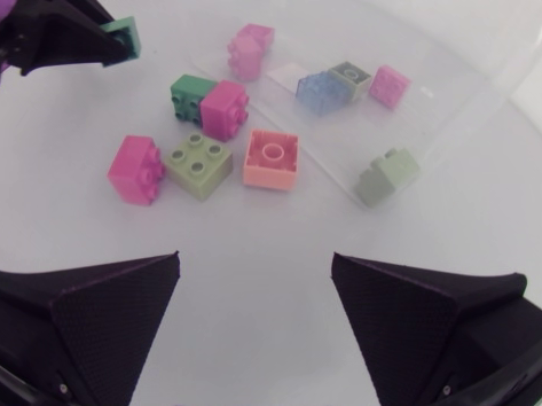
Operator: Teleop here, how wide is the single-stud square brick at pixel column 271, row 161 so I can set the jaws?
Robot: 3.1 centimetres.
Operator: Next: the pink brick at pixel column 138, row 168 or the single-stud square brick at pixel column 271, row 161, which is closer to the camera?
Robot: The pink brick.
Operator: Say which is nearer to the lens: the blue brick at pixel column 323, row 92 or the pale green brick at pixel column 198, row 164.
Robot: The pale green brick.
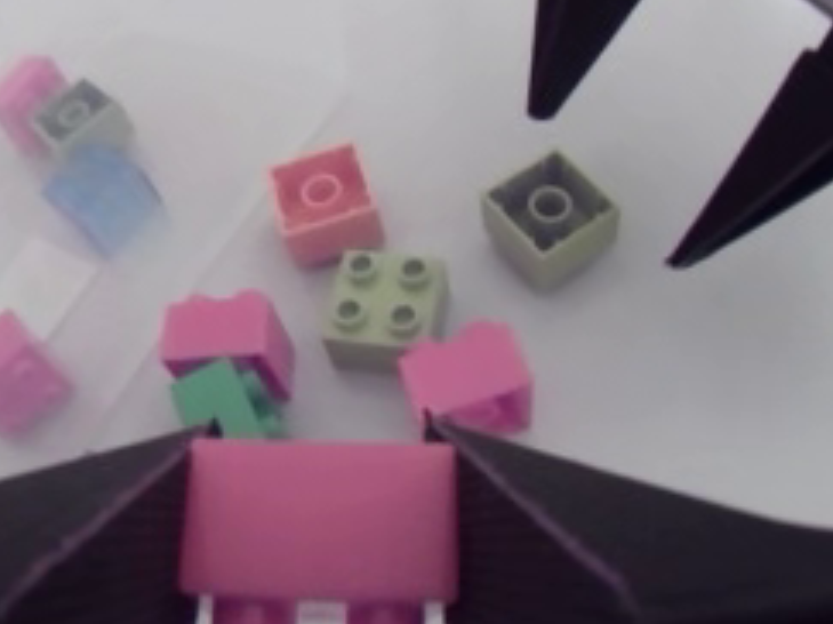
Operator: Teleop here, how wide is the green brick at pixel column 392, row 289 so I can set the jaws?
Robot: 3.2 centimetres.
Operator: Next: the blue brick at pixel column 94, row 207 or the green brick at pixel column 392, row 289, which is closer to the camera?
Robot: The green brick.
